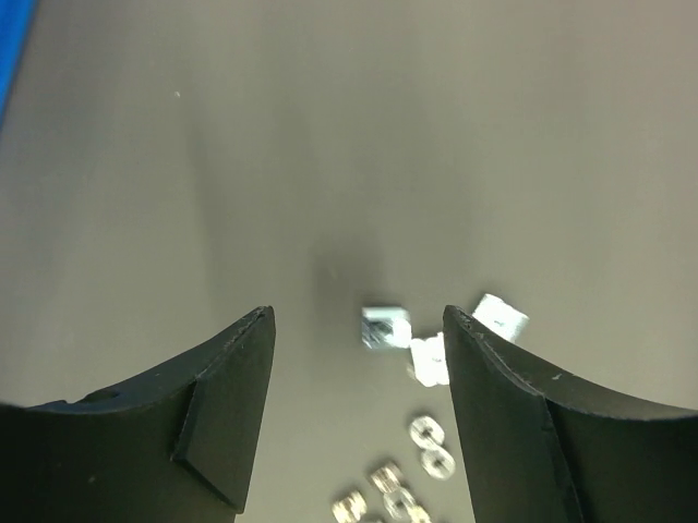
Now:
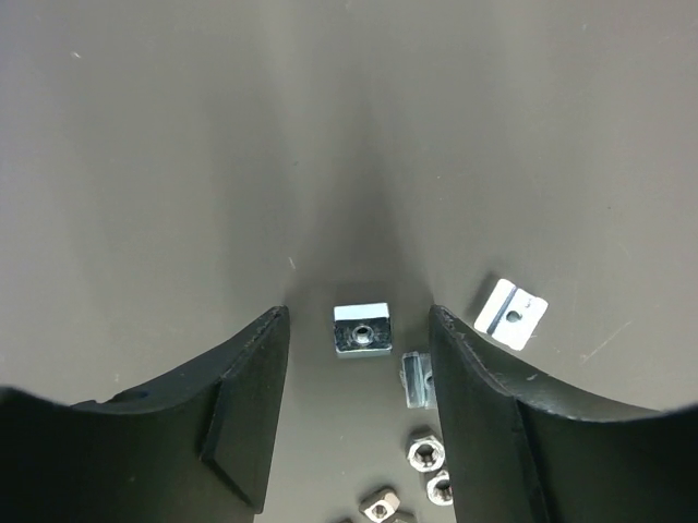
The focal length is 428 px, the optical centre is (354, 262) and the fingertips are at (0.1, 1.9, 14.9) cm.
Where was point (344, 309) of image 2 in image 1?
[370, 310]
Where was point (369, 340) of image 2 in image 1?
[390, 336]
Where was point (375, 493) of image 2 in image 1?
[381, 467]
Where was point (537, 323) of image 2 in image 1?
[517, 331]
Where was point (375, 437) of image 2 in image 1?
[379, 418]
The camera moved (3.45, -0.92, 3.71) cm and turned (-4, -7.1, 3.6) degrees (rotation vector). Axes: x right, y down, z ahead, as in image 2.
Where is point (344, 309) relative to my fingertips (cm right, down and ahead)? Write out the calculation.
In image 1: (370, 310)
Lens distortion: small
With the camera's turn undone = (370, 310) rotated by (4, 7.1, -3.6) degrees = (425, 278)
Parallax in x = 425 − 344 = 81 px
Pixels from centre = 425 − 354 = 71 px
Depth = (focal length × move right − pixels from centre × move ahead) / parallax = (428 × 3.45 − 71 × 3.71) / 81 = (1476.6 − 263.41) / 81 = 1213.19 / 81 = 15.0 cm
Right of the camera = (x − centre x) × depth / focal length = (344 − 354) × 15.0 / 428 = -0.4 cm
Down from the camera = (y − centre y) × depth / focal length = (309 − 262) × 15.0 / 428 = 1.6 cm
Offset = (right, down, depth) − fingertips = (-0.4, 1.6, 15.0) − (0.1, 1.9, 14.9) = (-0.5, -0.3, 0.1) cm
Would the fingertips close on that exact spot? yes
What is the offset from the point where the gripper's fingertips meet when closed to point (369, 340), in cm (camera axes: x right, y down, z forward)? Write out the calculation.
In image 1: (390, 336)
Lens distortion: small
With the camera's turn undone = (390, 336) rotated by (4, 7.1, -3.6) degrees = (447, 303)
Parallax in x = 447 − 369 = 78 px
Pixels from centre = 447 − 354 = 93 px
Depth = (focal length × move right − pixels from centre × move ahead) / parallax = (428 × 3.45 − 93 × 3.71) / 78 = (1476.6 − 345.03) / 78 = 1131.57 / 78 = 14.5 cm
Right of the camera = (x − centre x) × depth / focal length = (369 − 354) × 14.5 / 428 = 0.5 cm
Down from the camera = (y − centre y) × depth / focal length = (340 − 262) × 14.5 / 428 = 2.6 cm
Offset = (right, down, depth) − fingertips = (0.5, 2.6, 14.5) − (0.1, 1.9, 14.9) = (0.4, 0.7, -0.4) cm
Would the fingertips close on that exact spot? yes
